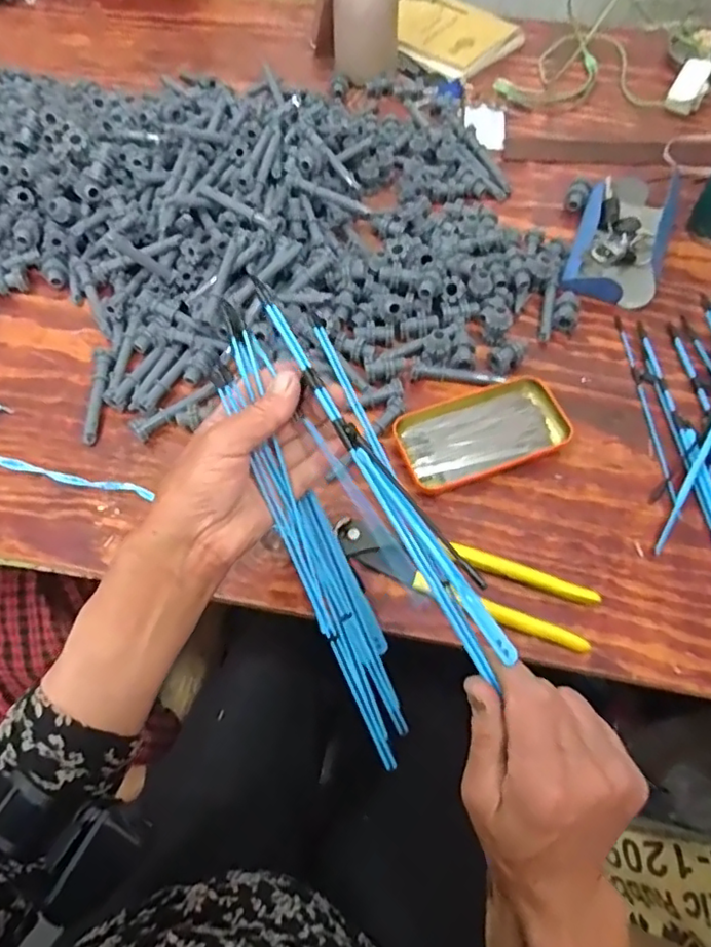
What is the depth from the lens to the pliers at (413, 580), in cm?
47.6
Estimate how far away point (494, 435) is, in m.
0.52
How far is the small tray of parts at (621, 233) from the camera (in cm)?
63.5
